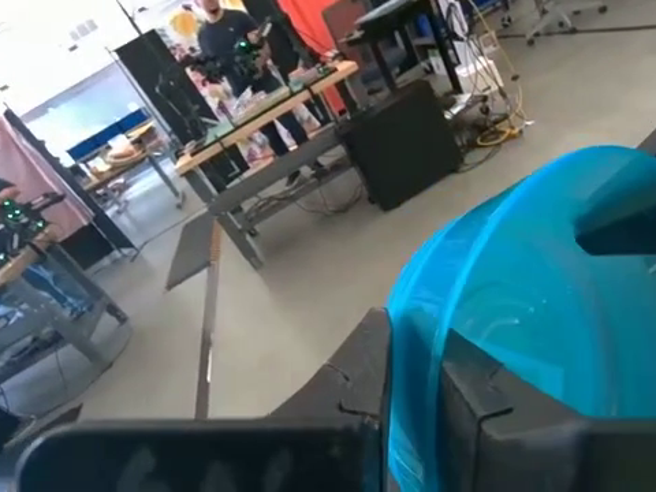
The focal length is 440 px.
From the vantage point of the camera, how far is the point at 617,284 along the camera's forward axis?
0.434 feet

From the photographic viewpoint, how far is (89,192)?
515.4cm

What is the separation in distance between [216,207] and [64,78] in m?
2.86

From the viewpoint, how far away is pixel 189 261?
4.54 metres

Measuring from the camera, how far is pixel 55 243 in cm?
395.8

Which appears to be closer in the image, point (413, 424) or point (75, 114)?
point (413, 424)

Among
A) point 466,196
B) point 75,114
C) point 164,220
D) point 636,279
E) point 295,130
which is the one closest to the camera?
point 636,279

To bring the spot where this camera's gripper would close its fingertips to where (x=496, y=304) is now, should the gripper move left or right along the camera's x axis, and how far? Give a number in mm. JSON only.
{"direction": "right", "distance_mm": 32}

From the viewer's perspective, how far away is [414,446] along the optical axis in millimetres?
84

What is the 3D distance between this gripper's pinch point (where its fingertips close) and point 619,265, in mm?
79

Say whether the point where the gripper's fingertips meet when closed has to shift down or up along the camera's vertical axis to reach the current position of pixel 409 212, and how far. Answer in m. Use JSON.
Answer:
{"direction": "up", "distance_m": 0.250}

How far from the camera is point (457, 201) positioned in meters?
2.83

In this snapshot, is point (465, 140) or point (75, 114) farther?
point (75, 114)

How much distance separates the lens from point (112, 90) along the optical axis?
4928mm

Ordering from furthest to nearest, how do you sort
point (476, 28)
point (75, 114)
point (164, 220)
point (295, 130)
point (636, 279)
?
point (164, 220), point (75, 114), point (476, 28), point (295, 130), point (636, 279)

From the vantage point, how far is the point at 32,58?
470.7 cm

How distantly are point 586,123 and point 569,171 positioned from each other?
3.25 m

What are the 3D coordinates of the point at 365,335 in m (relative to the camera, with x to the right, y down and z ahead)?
(0.008, 0.018, 0.088)

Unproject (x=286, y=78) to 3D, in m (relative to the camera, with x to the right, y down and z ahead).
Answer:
(-0.302, -1.240, 3.320)

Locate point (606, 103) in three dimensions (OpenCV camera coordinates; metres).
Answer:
(1.908, -0.980, 2.890)

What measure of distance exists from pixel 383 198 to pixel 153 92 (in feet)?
7.57

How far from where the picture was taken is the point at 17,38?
4.63 metres

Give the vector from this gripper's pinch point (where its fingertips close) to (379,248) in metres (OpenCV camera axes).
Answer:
(0.318, -0.006, 2.740)

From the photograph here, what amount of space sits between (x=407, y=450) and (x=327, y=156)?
3.60m

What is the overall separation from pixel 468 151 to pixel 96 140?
407.9cm

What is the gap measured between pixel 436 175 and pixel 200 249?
264.7cm

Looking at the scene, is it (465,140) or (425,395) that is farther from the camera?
(465,140)
